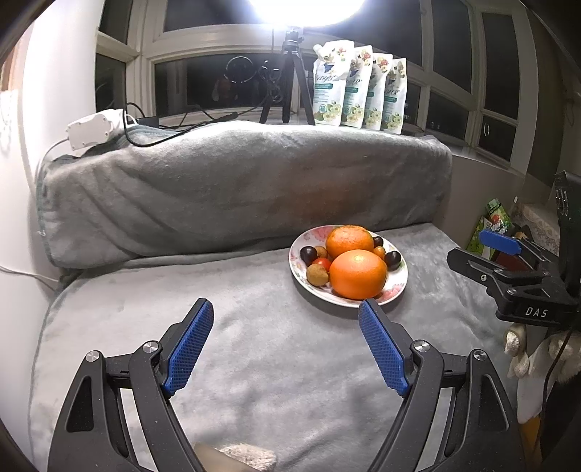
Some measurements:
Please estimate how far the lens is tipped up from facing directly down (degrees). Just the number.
55
